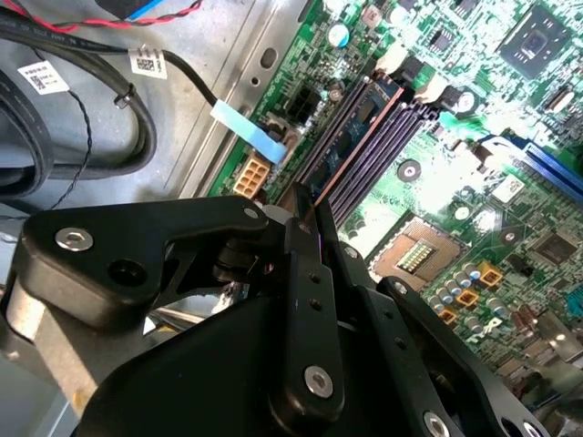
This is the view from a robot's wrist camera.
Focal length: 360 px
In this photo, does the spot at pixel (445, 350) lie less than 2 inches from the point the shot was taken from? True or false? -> False
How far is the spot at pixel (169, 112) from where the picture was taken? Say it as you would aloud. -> Seven inches
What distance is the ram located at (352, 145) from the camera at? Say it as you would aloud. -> Six inches
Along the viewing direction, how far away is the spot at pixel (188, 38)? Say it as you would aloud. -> Six inches
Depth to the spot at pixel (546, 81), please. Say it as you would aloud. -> Six inches
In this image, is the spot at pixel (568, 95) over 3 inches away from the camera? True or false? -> True
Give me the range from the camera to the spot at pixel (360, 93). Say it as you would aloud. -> Six inches
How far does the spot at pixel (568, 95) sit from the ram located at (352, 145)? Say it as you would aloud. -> Four inches
